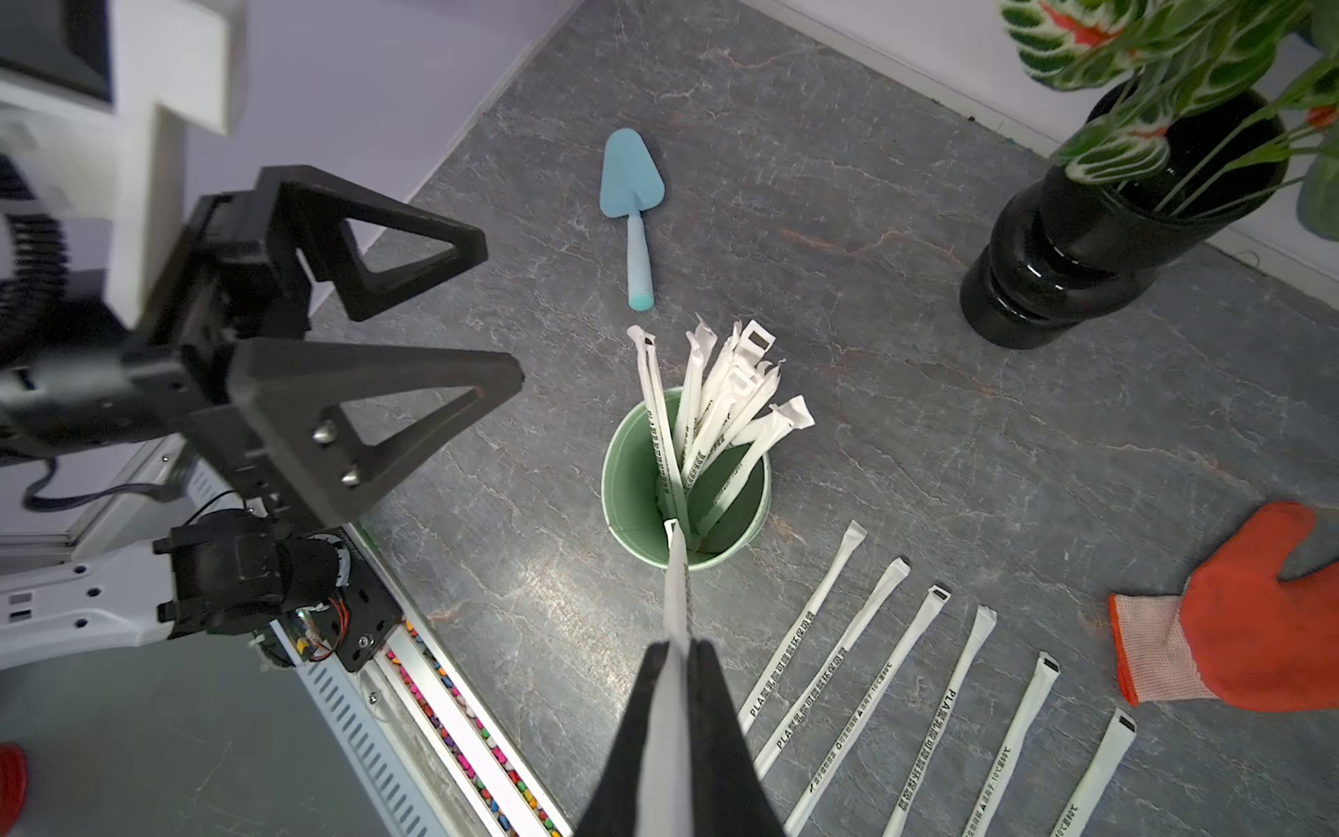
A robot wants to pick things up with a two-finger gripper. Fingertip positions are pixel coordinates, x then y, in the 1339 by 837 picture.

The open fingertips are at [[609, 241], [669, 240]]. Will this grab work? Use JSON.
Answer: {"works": true}

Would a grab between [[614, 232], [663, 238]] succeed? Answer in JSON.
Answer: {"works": true}

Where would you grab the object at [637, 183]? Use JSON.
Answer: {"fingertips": [[614, 234], [660, 225]]}

